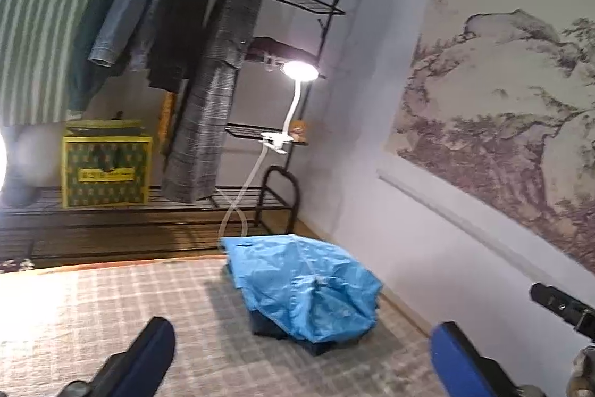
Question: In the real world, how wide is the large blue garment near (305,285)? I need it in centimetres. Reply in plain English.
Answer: The large blue garment near (305,285) measures 33.2 centimetres across.

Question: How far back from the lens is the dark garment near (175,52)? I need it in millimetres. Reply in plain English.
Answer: The dark garment near (175,52) lies at roughly 785 millimetres from the camera.

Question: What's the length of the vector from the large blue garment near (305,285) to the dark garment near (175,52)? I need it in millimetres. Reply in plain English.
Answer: The straight-line distance between the large blue garment near (305,285) and the dark garment near (175,52) is 732 millimetres.

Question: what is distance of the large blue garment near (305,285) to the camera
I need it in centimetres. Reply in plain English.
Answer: From the viewpoint of this photo, the large blue garment near (305,285) is 69.1 centimetres away.

